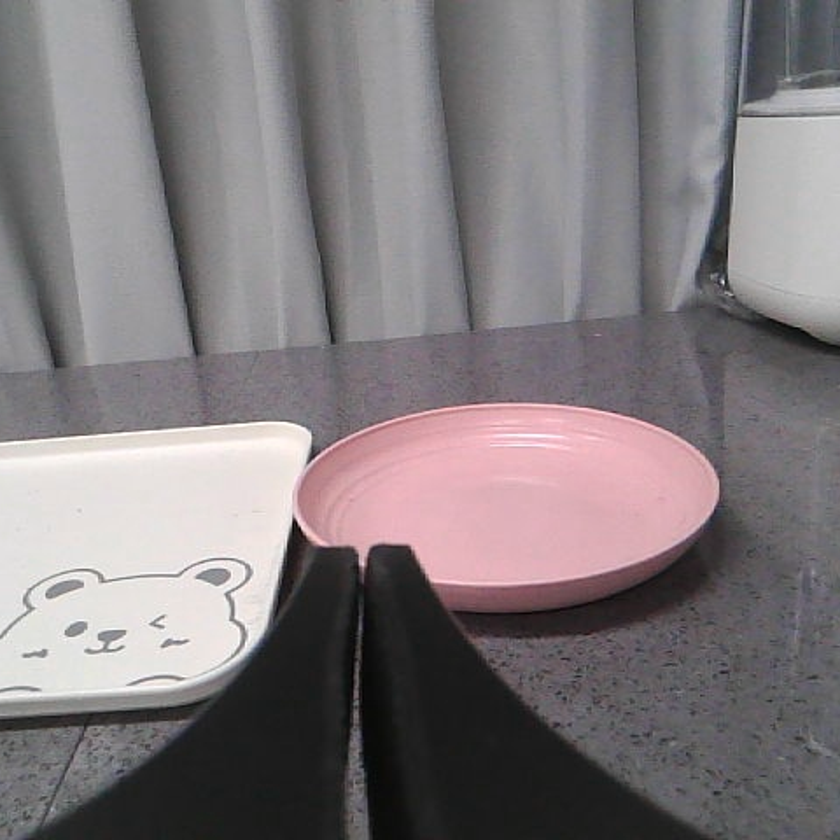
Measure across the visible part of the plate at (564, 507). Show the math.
Real size ≈ 18.8 cm
Edges: (294, 507), (714, 507)
Size in the image = 714 − 294 = 420 px
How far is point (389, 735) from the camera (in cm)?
8.1
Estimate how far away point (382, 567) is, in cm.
10.7
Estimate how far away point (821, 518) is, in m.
0.409
